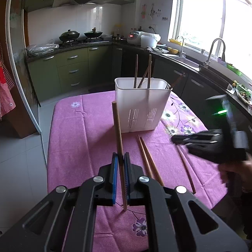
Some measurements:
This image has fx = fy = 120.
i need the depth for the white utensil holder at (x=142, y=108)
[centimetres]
Around 31.3 centimetres.

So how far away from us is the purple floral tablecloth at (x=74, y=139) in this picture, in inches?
Around 13.4 inches.

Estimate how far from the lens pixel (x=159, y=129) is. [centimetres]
Around 40.5 centimetres.

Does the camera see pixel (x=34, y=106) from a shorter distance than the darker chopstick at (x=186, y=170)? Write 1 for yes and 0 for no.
0

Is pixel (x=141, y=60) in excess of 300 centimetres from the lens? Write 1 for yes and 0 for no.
0

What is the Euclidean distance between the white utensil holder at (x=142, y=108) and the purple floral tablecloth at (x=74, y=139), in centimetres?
Around 21.8 centimetres.

